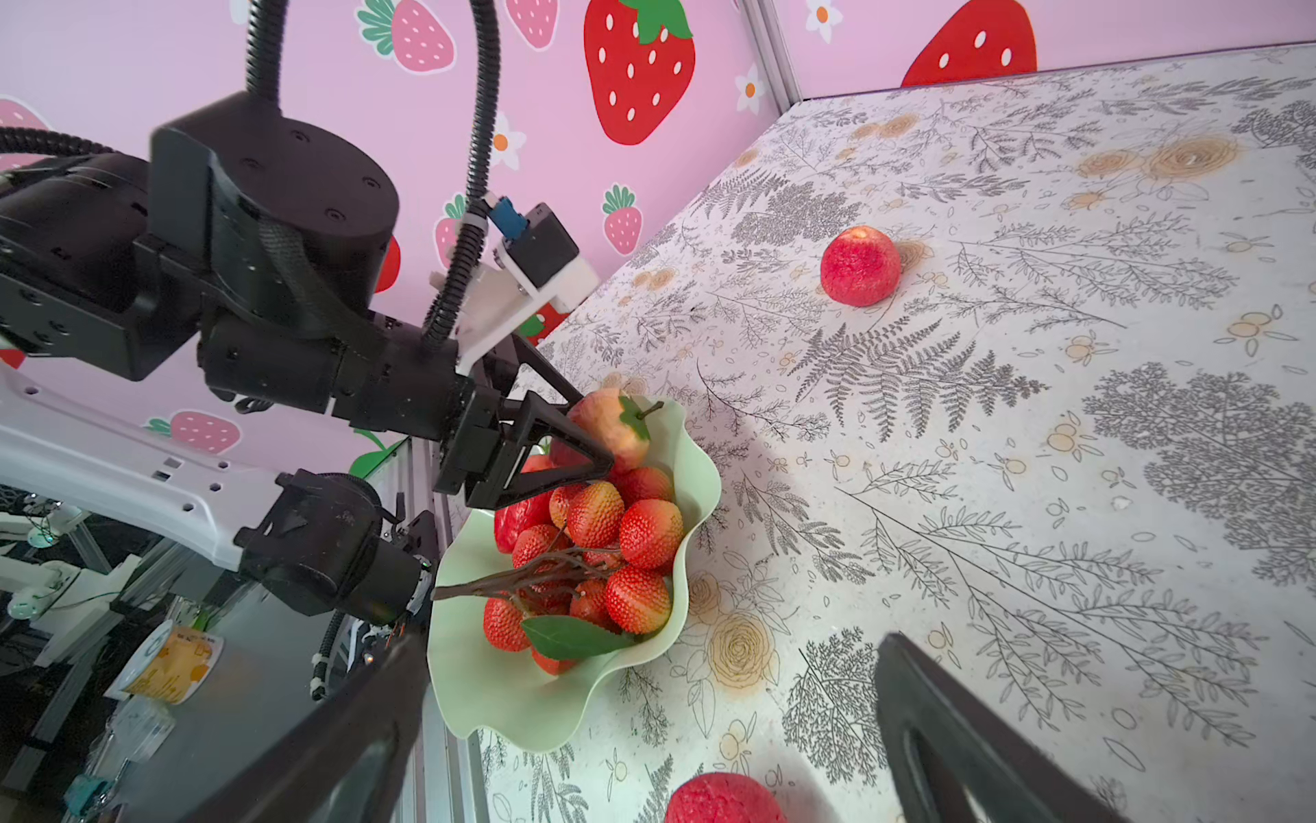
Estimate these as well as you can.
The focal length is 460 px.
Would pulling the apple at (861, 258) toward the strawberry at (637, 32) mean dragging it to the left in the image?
yes
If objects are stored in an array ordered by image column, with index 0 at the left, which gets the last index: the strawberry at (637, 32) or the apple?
the apple
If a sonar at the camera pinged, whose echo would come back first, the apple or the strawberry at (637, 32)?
the apple
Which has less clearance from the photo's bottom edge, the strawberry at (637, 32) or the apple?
the apple
